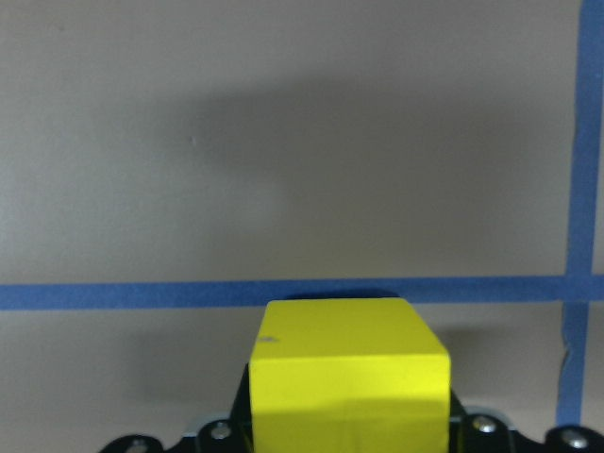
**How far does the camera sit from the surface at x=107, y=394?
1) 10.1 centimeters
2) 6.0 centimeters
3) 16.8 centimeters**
3

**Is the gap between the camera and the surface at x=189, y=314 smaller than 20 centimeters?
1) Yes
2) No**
1

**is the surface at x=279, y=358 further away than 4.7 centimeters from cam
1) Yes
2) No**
1

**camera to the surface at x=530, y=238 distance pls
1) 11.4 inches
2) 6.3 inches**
2

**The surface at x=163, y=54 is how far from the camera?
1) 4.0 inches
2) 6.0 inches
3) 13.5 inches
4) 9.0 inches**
2

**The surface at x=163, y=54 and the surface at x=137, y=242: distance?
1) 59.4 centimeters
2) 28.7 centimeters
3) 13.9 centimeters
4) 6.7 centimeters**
4

